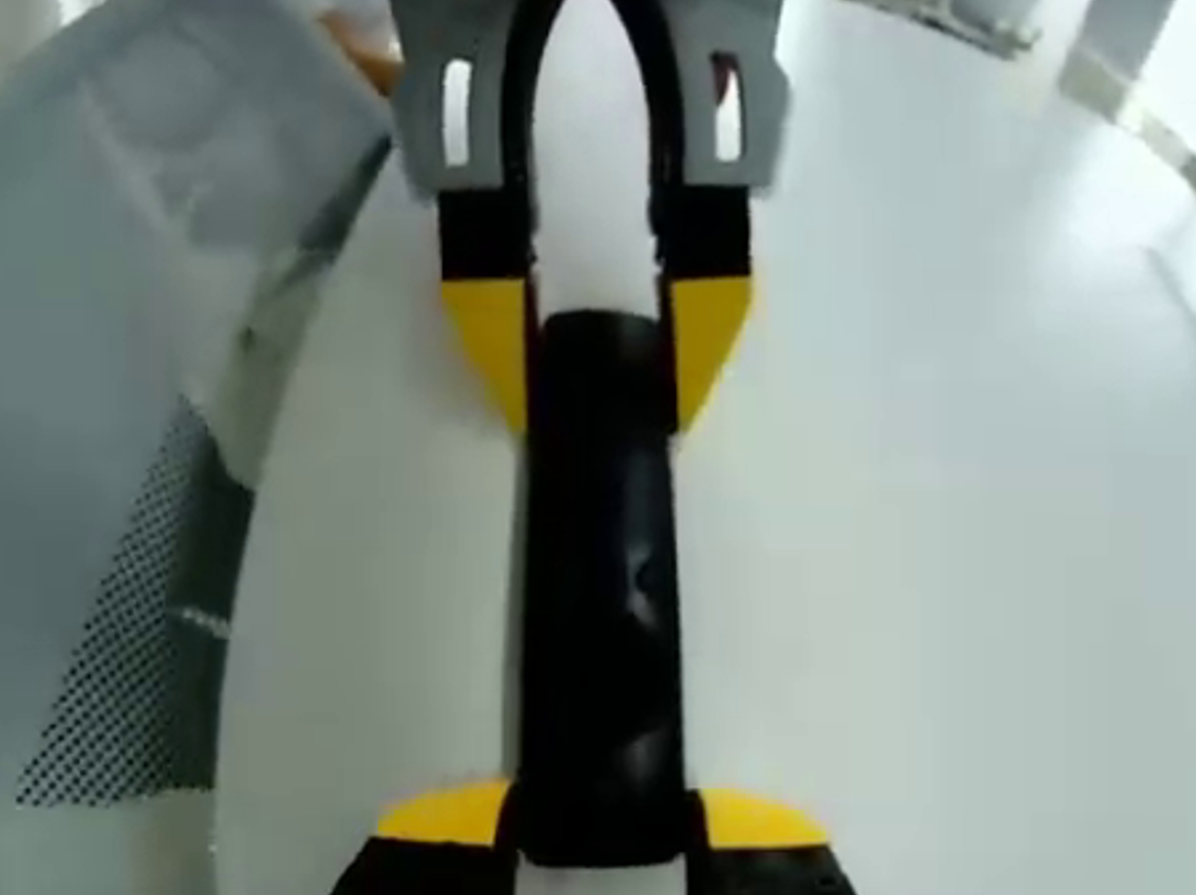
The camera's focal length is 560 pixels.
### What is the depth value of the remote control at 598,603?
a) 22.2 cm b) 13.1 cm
b) 13.1 cm

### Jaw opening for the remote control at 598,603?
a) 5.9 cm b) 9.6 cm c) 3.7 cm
c) 3.7 cm

